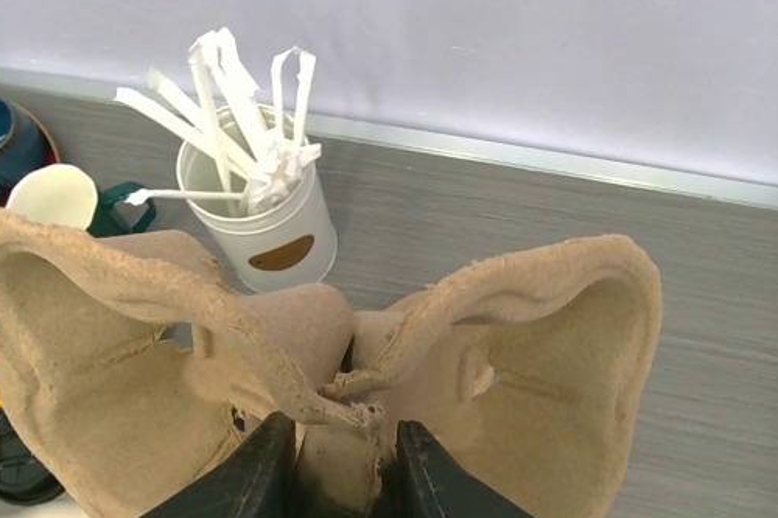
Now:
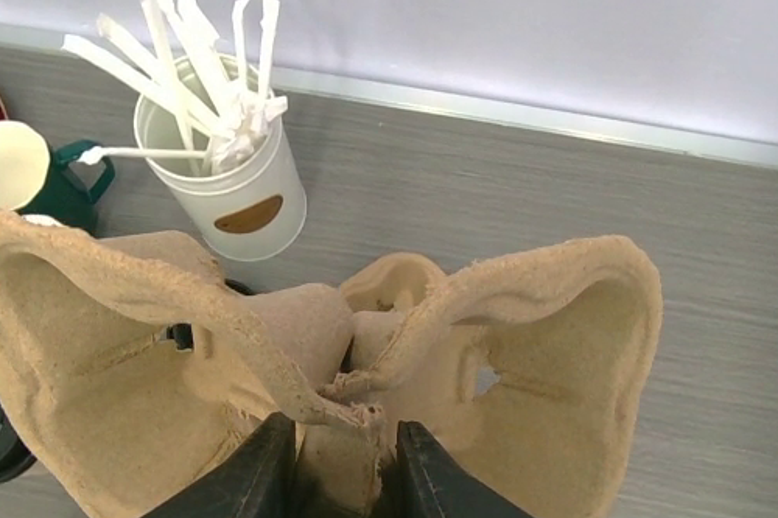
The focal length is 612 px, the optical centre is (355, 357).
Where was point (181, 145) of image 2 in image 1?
[219, 187]
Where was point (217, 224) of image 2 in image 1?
[251, 262]
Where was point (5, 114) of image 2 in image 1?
[57, 158]
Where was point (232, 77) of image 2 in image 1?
[270, 125]
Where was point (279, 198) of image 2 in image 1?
[310, 237]
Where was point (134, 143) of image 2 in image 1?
[176, 186]
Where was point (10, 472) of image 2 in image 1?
[48, 493]
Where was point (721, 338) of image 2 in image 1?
[746, 379]
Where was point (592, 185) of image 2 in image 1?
[615, 228]
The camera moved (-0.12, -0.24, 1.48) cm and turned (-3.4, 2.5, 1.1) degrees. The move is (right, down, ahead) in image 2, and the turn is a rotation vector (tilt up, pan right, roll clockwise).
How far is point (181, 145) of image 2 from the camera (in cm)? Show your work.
Same point in image 1: (219, 187)
Lens distortion: small
Corrected for the turn = (219, 187) rotated by (3.4, -2.5, -1.1) degrees = (184, 148)
Shift in x = 184 − 181 = 3 px, too small to triangulate
Depth by eye ≈ 47.9 cm
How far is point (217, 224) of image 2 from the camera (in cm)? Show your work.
Same point in image 1: (251, 262)
Lens distortion: small
Corrected for the turn = (251, 262) rotated by (3.4, -2.5, -1.1) degrees = (220, 226)
Shift in x = 220 − 217 = 3 px, too small to triangulate
Depth by eye ≈ 49.5 cm
